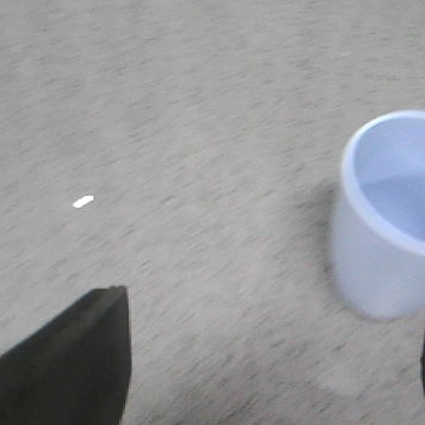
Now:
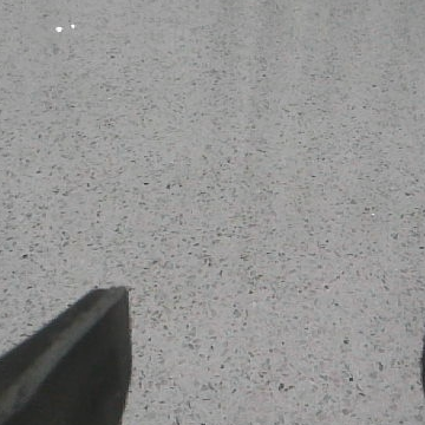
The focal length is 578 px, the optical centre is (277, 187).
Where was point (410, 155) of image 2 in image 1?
[218, 316]
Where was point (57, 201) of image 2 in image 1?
out of view
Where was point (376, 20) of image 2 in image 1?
[160, 79]
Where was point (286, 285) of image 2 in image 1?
out of view
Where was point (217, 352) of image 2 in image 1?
out of view
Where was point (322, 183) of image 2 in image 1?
hidden
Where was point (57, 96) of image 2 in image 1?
out of view
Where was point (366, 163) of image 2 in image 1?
[164, 350]
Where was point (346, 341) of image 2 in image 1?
out of view
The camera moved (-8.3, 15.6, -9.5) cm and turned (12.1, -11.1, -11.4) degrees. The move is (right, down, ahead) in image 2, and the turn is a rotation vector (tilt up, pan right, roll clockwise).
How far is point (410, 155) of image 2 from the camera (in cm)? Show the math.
Match in image 1: (218, 316)
Lens distortion: small
Corrected for the turn = (218, 316) rotated by (-12.1, 11.1, 11.4) degrees = (291, 447)
Shift in y = 447 − 155 = 292 px
Pixels from centre = 447 − 187 = 260 px
Depth = (focal length × move down − pixels from centre × move ahead) ÷ shift = (578 × 15.6 − 260 × (-9.5)) ÷ 292 = (9016.8 − (-2470)) ÷ 292 = 11486.8 ÷ 292 = 39.3 cm
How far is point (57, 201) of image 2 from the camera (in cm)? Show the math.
Match in image 1: out of view, so can't triangulate
Depth ≈ 33.7 cm
